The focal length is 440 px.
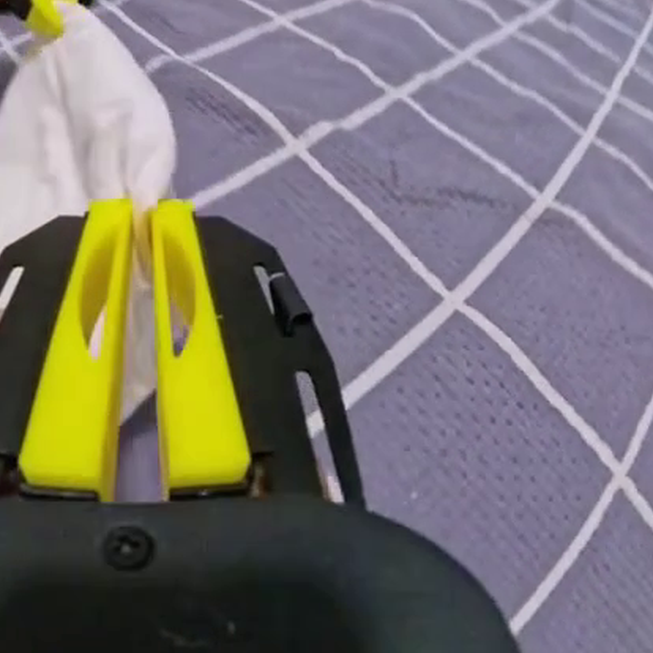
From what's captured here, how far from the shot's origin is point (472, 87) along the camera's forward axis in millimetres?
620

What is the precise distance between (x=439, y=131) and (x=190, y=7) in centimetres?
47.4

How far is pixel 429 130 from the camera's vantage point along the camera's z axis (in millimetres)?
552

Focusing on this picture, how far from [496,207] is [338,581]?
0.523m

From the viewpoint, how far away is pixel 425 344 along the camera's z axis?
1.365 feet

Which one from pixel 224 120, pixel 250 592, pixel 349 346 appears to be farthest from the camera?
pixel 224 120

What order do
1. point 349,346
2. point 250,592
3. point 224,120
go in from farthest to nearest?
point 224,120 → point 349,346 → point 250,592

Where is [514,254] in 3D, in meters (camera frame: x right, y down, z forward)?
(0.211, -0.067, 0.483)

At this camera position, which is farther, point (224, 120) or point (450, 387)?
point (224, 120)

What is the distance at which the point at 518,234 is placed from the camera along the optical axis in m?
0.499

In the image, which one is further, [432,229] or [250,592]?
[432,229]

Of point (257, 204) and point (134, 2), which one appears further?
point (134, 2)

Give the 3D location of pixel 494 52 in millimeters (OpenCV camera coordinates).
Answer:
(336, -446, 690)

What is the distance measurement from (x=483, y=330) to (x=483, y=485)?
0.141 m

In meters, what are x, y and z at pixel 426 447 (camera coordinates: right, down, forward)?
(0.085, 0.099, 0.373)

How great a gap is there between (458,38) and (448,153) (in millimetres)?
327

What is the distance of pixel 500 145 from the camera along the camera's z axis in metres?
0.566

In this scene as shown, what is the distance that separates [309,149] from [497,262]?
24.6 centimetres

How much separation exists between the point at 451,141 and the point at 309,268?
0.935 ft

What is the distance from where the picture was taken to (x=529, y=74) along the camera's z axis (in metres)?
0.674

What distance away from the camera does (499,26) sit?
0.748 meters

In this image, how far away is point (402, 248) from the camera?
1.506 feet

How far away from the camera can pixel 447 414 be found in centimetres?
38.9
